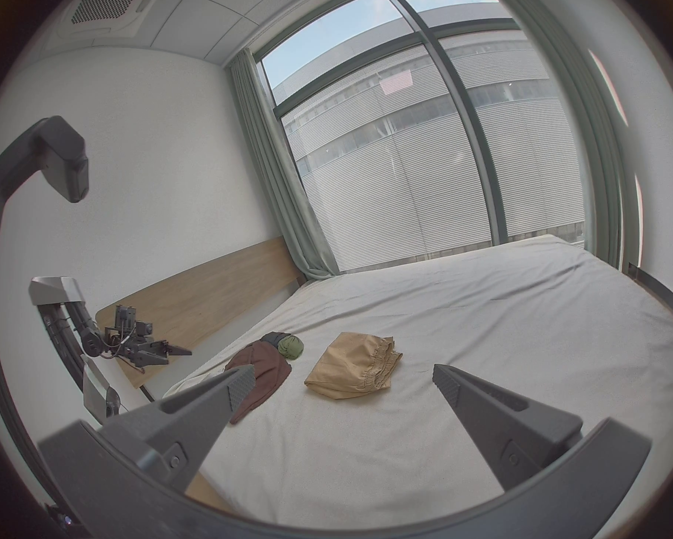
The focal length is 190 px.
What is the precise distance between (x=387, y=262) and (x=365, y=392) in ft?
3.976

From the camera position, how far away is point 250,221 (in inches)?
56.42

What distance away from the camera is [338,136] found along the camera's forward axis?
1.368m

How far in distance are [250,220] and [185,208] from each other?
513mm

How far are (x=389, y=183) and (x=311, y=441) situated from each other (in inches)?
59.43

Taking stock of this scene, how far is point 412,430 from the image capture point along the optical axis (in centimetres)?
30.5

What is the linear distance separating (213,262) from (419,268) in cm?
132.2

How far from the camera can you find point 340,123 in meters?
1.320

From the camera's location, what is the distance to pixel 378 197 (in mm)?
1409

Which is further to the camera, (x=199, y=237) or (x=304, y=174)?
(x=304, y=174)

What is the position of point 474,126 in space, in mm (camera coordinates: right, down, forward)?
(860, -903, 861)

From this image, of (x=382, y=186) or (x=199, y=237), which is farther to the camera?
(x=382, y=186)

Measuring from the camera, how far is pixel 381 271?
138.4 cm

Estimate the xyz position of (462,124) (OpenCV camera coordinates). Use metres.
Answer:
(0.864, -1.006, 0.975)

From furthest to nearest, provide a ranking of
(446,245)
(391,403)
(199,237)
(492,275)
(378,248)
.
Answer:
(378,248)
(446,245)
(199,237)
(492,275)
(391,403)

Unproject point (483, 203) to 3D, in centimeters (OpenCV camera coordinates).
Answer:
(103.4, -47.0, 109.5)

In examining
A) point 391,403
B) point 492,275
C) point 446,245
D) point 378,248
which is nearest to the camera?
point 391,403

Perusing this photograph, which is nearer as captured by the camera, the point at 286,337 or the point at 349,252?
the point at 286,337

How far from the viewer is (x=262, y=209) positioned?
156.9 cm

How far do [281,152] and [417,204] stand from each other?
116.2cm

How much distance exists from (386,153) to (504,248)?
104.8 centimetres

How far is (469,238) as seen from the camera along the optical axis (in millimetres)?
1211

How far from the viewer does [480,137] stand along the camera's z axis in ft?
2.853
